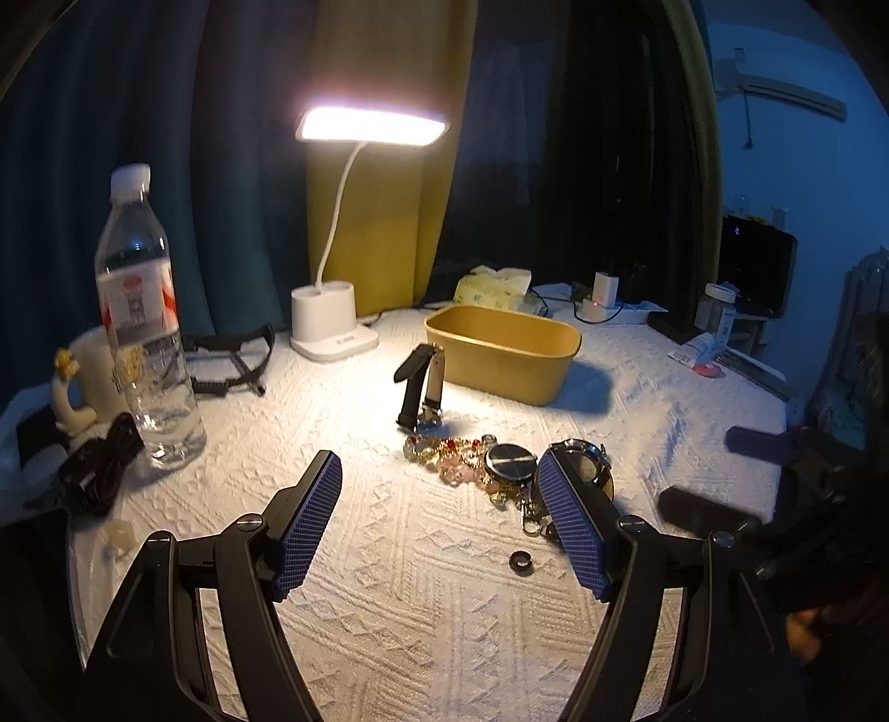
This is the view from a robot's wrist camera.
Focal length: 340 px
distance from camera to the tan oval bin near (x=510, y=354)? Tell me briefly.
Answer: 0.311 metres.
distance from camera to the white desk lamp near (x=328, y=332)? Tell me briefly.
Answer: 0.427 metres.
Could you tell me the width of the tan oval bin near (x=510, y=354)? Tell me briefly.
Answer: Maybe 0.143 metres.
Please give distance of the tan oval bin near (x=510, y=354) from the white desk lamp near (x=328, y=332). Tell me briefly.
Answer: Straight line: 0.242 metres.
